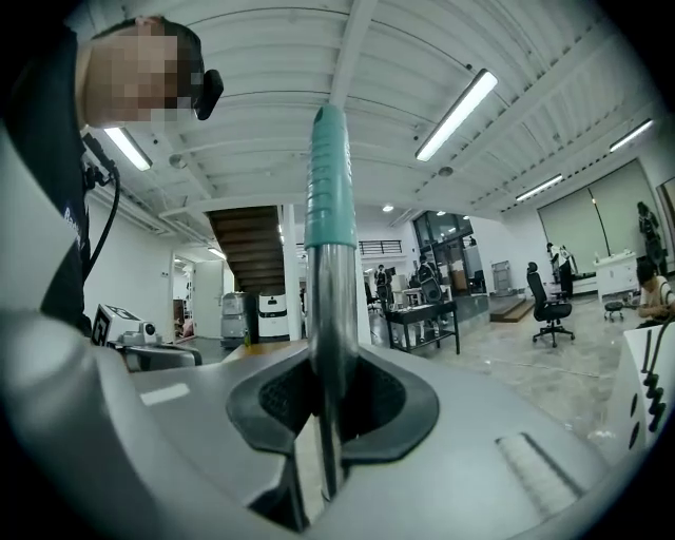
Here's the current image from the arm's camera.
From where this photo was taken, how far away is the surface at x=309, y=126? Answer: It's 134.8 cm away.
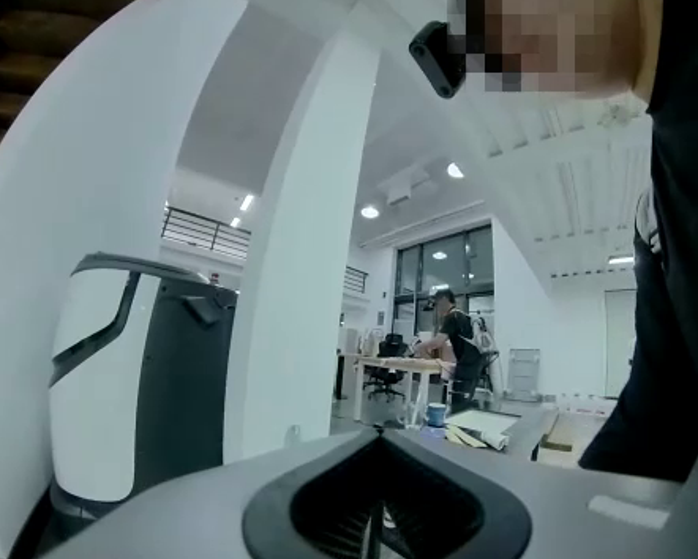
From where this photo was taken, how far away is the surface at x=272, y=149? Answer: It's 494.2 cm away.
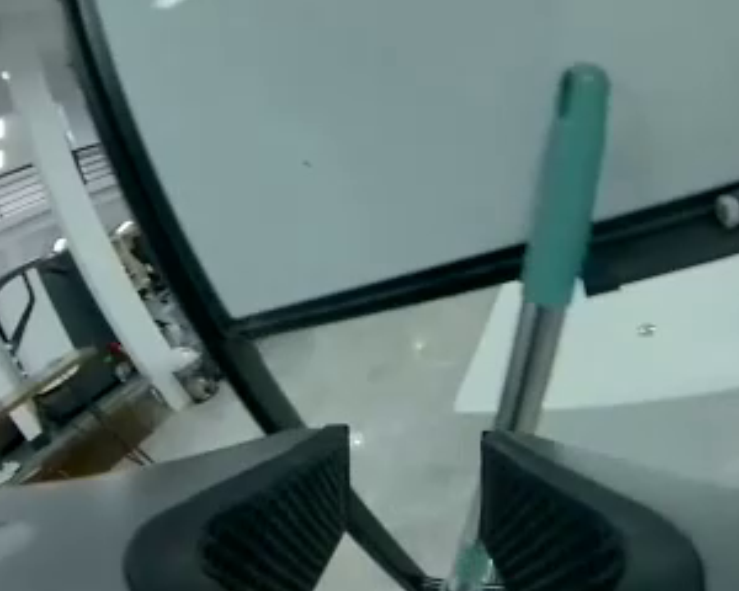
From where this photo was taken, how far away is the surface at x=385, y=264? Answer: It's 20.4 cm away.
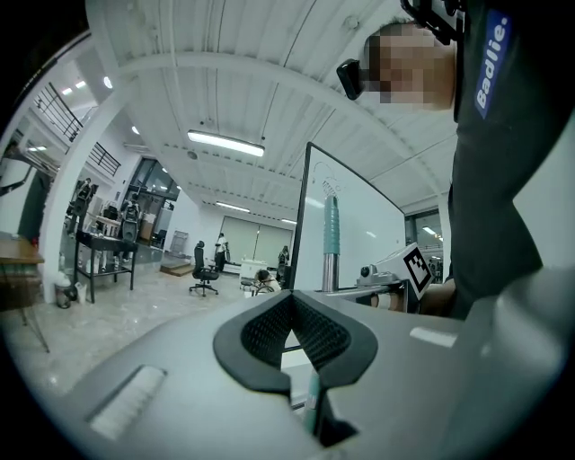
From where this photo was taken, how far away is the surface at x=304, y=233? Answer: It's 49.5 cm away.
